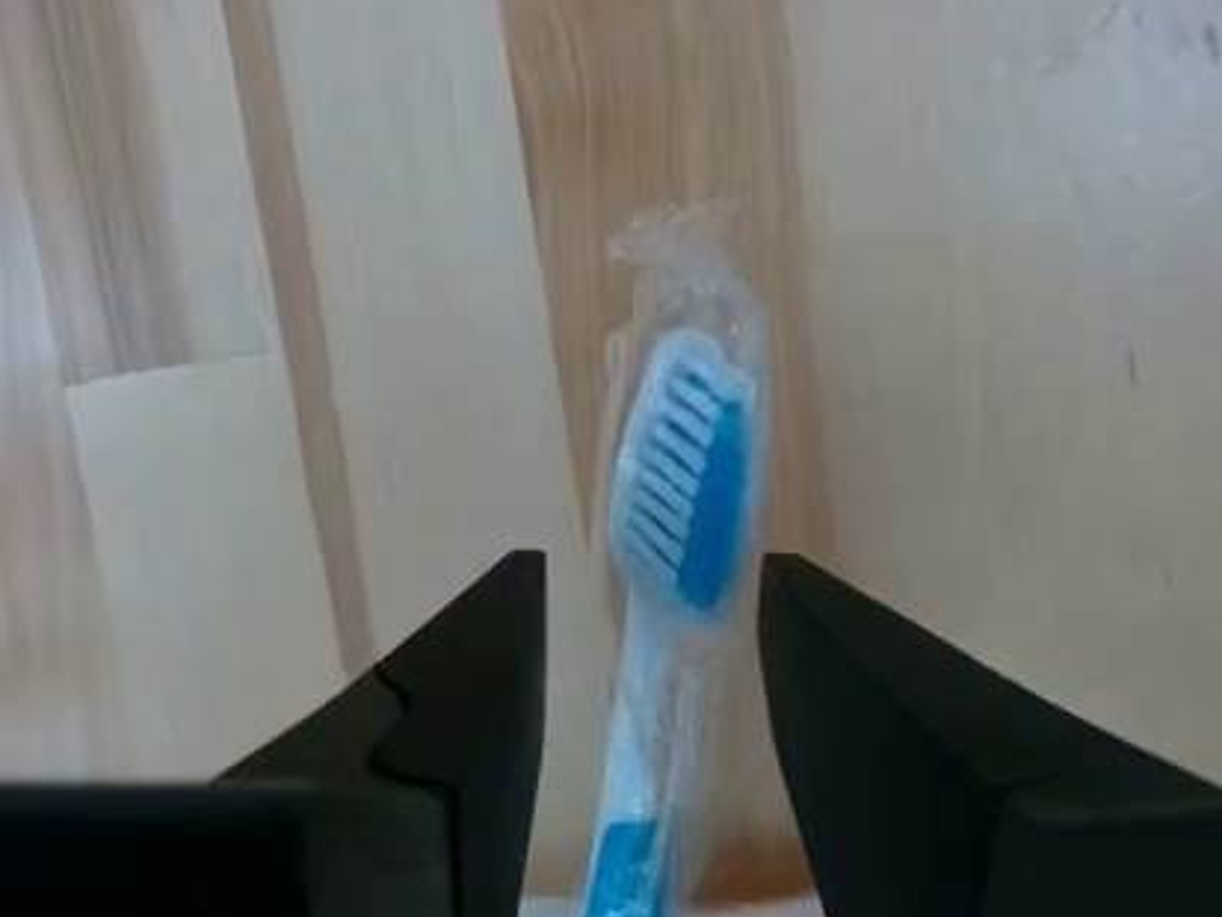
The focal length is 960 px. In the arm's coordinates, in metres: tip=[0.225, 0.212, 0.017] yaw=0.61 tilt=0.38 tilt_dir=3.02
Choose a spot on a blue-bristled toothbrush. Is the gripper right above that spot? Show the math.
Blue-bristled toothbrush: pixel (684, 492)
Spot straight below the gripper: (687, 550)
Offset right in the picture: about -0.001 m
Offset up in the picture: about 0.008 m
Picture right, in the arm's axes = (cos(yaw), sin(yaw)) = (cos(0.61), sin(0.61)) = (0.820, 0.573)
Picture up, in the arm's axes = (-sin(yaw), cos(yaw)) = (-0.573, 0.820)
Move = offset right * picture right + offset up * picture up = -0.001 * (0.820, 0.573) + 0.008 * (-0.573, 0.820) = (-0.005, 0.006) m
Goal = tip + move = (0.225, 0.212) + (-0.005, 0.006) = (0.220, 0.218) m
Distance to move = sqrt((-0.005)^2 + 0.006^2) = 0.008 m
Lined up (within 0.02 m)? 0.008 < 0.02, so yes
